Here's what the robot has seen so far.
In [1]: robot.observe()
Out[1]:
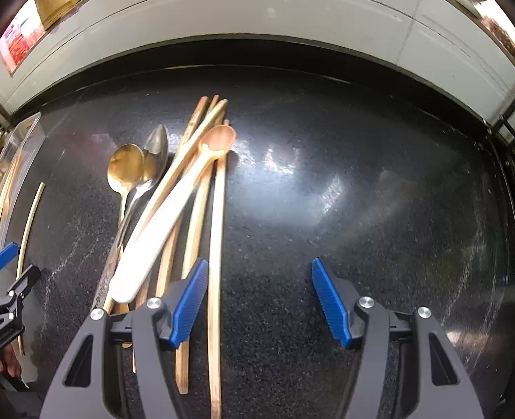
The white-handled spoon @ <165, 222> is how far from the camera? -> ~4.8 inches.
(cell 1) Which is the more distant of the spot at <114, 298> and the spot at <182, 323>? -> The spot at <114, 298>.
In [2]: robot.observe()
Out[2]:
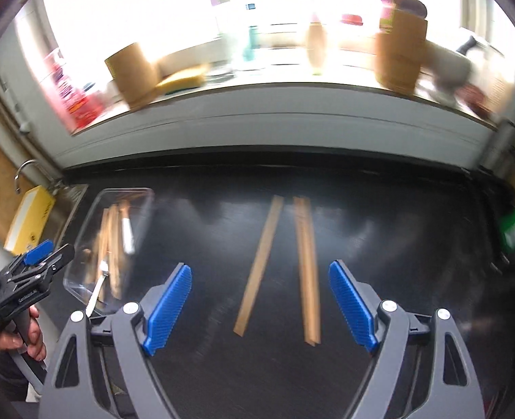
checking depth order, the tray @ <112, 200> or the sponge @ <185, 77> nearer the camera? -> The sponge.
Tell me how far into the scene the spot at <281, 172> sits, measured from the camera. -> ~16.2 inches.
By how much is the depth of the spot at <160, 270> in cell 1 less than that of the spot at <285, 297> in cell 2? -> 6.5 inches.
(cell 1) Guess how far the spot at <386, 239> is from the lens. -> ~5.2 inches.
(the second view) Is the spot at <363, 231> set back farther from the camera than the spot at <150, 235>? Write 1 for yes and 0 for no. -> 0
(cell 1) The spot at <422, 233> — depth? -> ~5.2 inches.
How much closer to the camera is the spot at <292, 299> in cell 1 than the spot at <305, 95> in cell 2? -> 7.0 inches.
